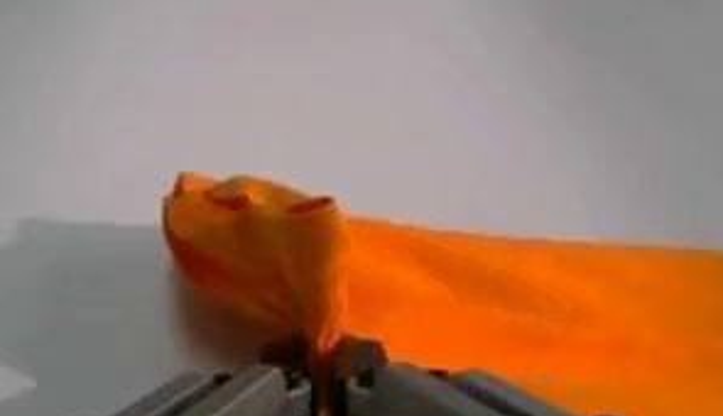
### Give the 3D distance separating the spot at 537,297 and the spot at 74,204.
16.9 centimetres.

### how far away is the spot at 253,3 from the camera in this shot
44.0 centimetres.

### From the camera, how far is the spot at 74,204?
29.0 centimetres.

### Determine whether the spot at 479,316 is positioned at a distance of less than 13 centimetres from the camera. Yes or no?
No.

